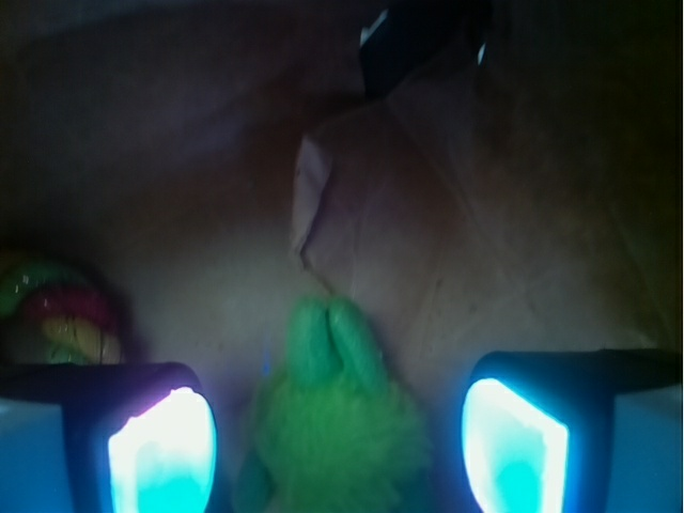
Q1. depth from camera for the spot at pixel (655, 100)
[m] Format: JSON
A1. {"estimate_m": 0.060}

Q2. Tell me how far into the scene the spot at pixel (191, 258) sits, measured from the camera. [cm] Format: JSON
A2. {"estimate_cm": 11.1}

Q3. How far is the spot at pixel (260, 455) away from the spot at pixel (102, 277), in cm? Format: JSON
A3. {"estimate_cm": 7.4}

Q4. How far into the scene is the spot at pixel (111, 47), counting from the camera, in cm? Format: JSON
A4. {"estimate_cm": 7.9}

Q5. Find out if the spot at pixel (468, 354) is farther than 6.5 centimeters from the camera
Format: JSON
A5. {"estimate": true}

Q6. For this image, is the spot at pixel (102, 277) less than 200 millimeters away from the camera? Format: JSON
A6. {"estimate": true}

